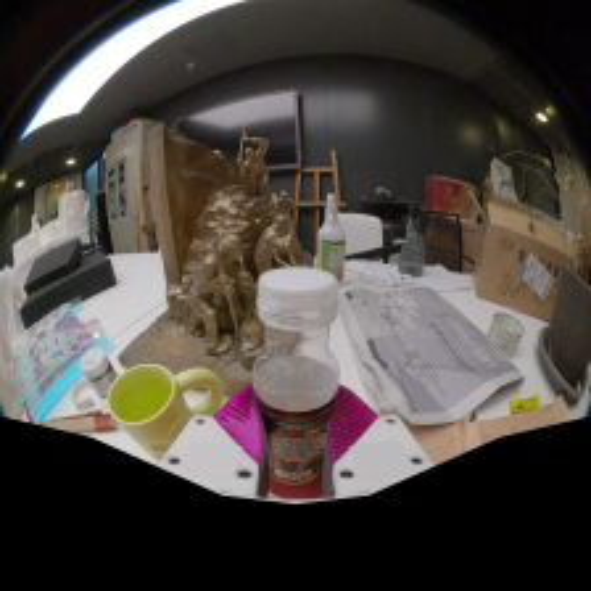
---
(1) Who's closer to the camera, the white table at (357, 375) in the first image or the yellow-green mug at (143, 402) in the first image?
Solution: The yellow-green mug.
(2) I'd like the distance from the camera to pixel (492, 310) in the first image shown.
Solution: Around 42.7 cm.
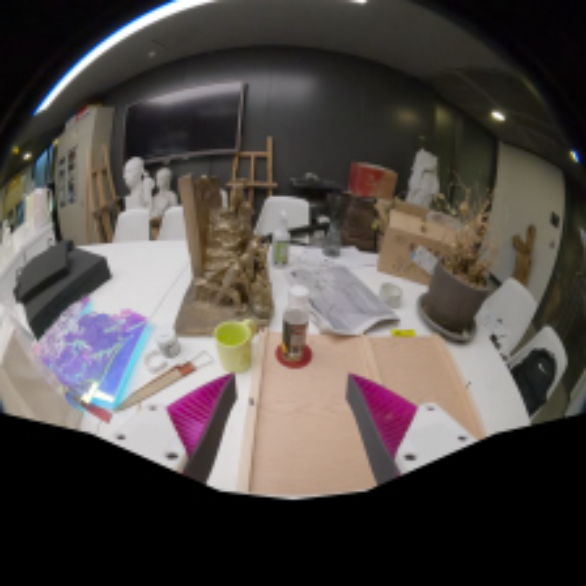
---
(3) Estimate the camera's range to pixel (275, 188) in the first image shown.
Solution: Around 206.4 cm.
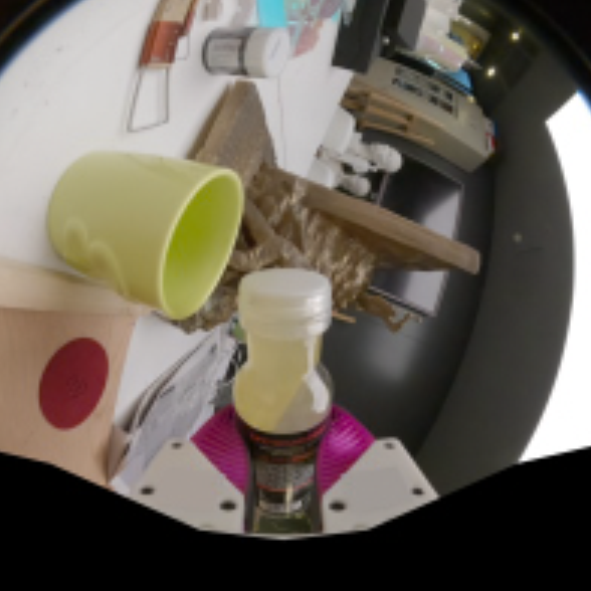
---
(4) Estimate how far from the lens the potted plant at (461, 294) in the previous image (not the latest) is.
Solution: Around 53.9 cm.
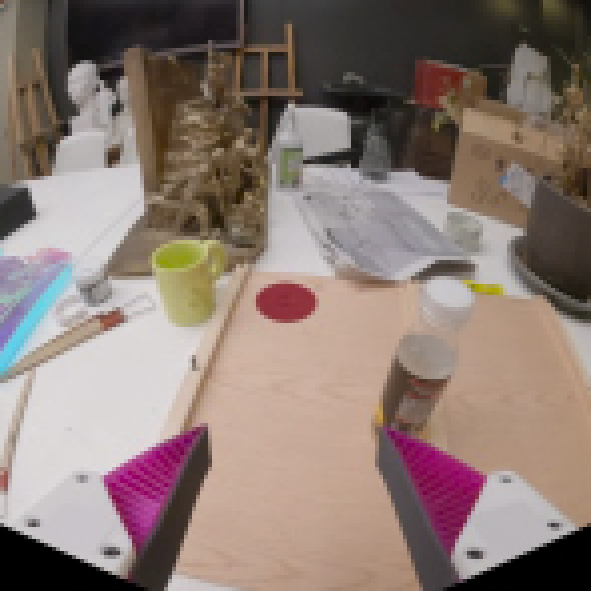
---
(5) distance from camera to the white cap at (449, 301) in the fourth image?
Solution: Around 24.7 cm.
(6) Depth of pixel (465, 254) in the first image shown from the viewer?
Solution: Around 143.9 cm.
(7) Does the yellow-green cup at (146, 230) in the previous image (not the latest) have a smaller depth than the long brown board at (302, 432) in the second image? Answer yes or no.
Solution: Yes.
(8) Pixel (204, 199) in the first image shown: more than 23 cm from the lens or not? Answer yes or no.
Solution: Yes.
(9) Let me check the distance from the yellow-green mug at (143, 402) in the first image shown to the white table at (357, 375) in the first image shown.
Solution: Around 27.3 cm.
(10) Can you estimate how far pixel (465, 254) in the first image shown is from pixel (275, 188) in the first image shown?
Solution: Around 180.7 cm.
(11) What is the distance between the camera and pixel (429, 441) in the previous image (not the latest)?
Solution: Around 220.9 cm.
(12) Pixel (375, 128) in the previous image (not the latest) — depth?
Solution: Around 215.7 cm.
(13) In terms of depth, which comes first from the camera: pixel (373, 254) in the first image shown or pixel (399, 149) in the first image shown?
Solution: Pixel (373, 254) in the first image shown.
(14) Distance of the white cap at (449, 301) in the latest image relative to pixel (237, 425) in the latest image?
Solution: Around 26.3 cm.
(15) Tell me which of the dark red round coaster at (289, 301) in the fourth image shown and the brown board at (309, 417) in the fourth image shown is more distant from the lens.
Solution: The dark red round coaster.
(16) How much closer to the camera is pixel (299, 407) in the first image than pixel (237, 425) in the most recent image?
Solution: 27.5 cm.
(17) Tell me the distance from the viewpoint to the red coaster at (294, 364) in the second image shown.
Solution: Around 50.9 cm.
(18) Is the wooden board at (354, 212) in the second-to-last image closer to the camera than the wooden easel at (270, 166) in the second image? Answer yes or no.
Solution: Yes.
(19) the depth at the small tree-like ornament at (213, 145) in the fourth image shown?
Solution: Around 59.7 cm.
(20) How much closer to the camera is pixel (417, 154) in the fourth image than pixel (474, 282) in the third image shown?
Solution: 34.7 cm.
